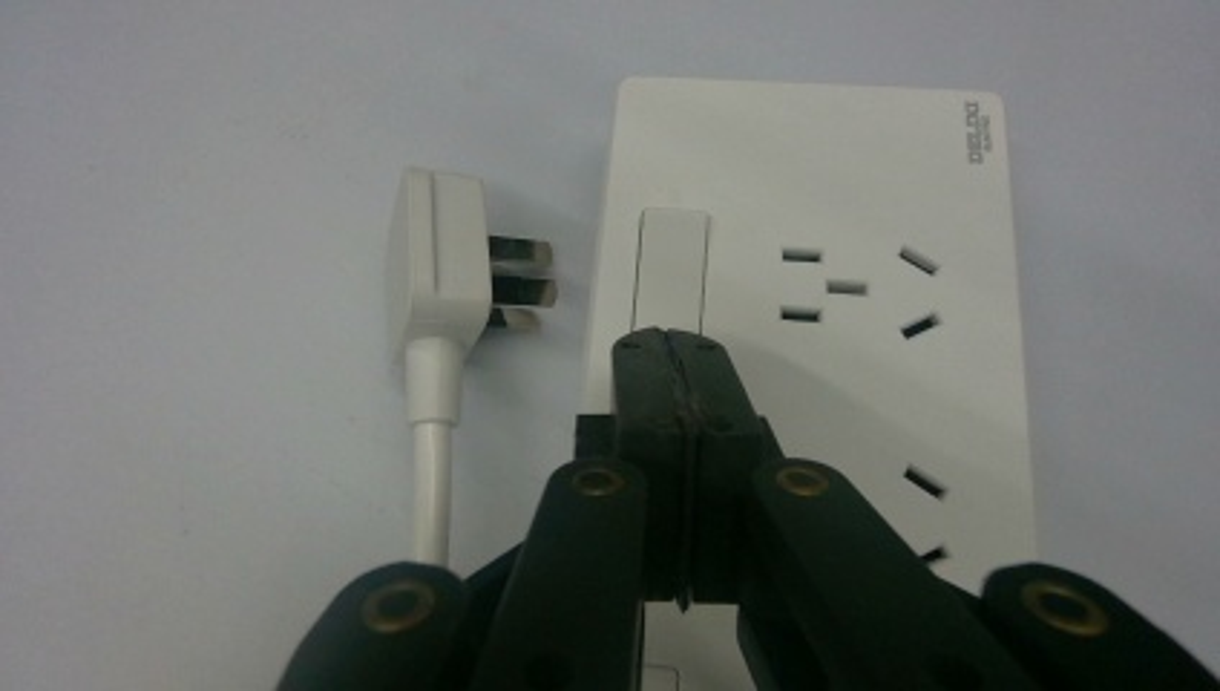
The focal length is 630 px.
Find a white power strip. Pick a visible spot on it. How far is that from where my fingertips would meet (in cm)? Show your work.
Where the fingertips would meet: pixel (657, 393), depth ≈ 11.2 cm
White power strip: pixel (807, 217), depth ≈ 12.8 cm
Forward = object depth - fingertip depth = 12.8 - 11.2 = 1.6 cm
Right of the fingertips ≈ 3.2 cm
Down from the fingertips ≈ -3.5 cm
Straight-line distance = √(forward² + right² + down²) = √(1.6² + 3.2² + (-3.5)²) = 5.0 cm
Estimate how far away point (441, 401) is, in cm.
12.1
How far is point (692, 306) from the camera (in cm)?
12.4
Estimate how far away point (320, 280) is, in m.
0.159
